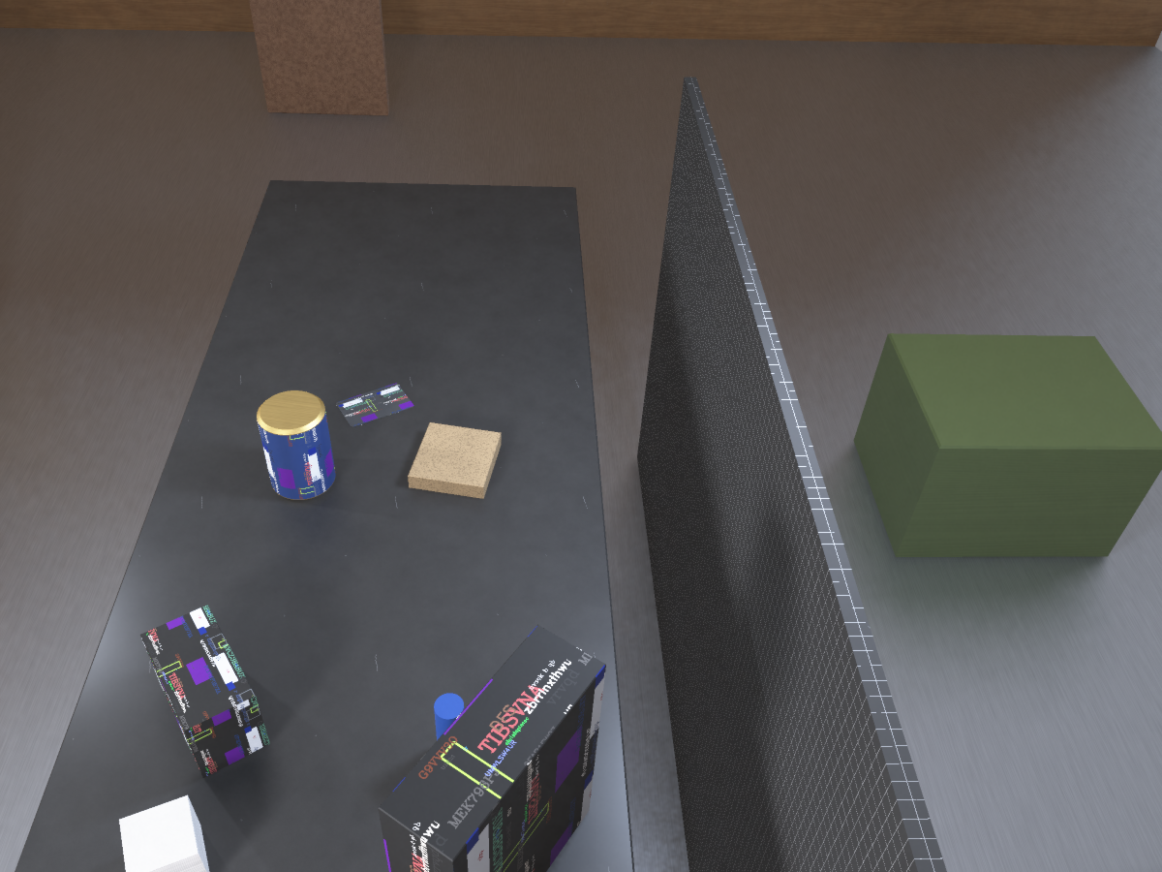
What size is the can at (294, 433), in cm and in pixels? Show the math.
Physical span: about 12.6 cm
Edges: (286, 391), (307, 498)
Apparent span = sqrt((307 - 286)^2 + (498 - 391)^2) = 109 px
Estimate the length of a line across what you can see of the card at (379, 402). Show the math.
Physical span: about 8.6 cm
Edges: (343, 415), (406, 394)
Apparent span = sqrt((406 - 343)^2 + (415 - 394)^2) = 66 px
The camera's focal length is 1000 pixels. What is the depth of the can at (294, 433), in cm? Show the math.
Depth = focal length * physical span / apparent span = 1000 * 12.6 / 109 = 115.6 cm
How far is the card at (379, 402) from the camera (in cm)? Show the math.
Depth = focal length * physical span / apparent span = 1000 * 8.6 / 66 = 130.3 cm
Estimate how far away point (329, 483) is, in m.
1.167
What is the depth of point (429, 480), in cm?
116.7
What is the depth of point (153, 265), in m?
2.638
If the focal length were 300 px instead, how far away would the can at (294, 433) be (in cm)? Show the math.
Depth = focal length * physical span / apparent span = 300 * 12.6 / 109 = 34.7 cm
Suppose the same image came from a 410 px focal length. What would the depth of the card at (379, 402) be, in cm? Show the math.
Depth = focal length * physical span / apparent span = 410 * 8.6 / 66 = 53.4 cm
